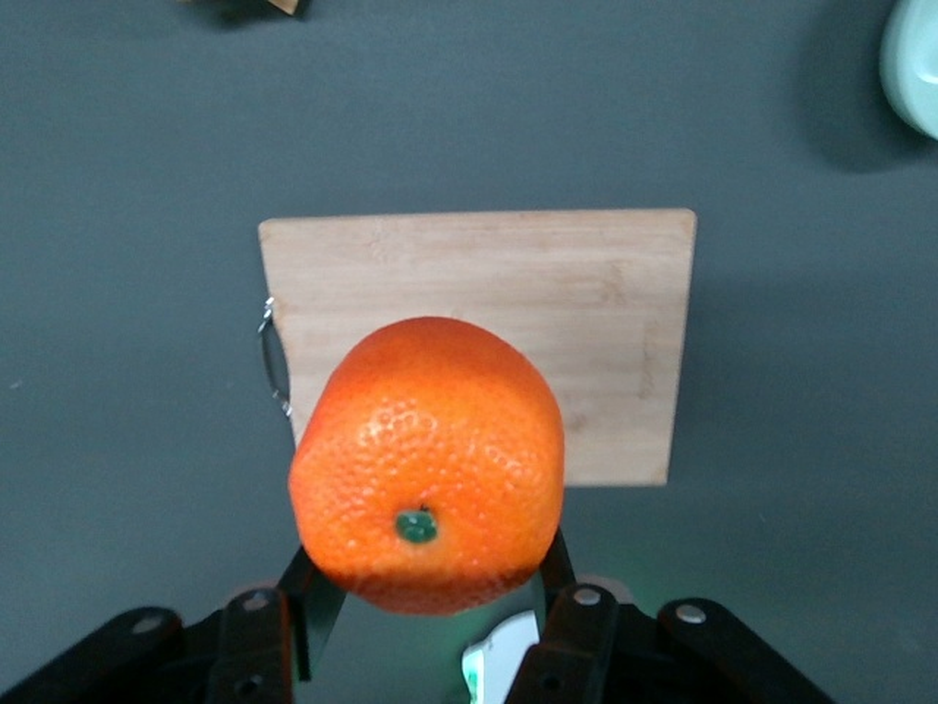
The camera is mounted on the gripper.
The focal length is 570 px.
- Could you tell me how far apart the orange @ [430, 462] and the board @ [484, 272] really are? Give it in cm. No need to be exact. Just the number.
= 33
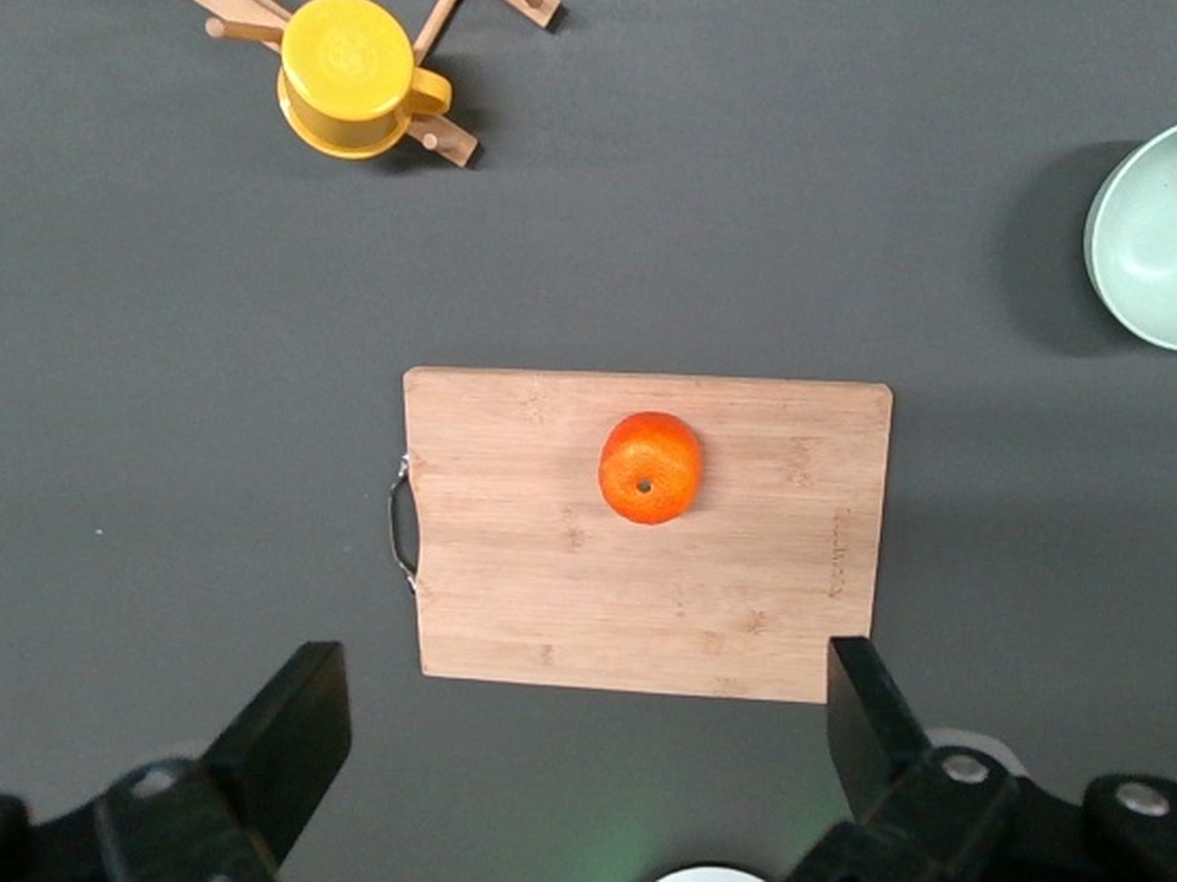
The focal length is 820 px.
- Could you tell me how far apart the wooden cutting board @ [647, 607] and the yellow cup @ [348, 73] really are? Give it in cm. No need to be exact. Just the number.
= 40
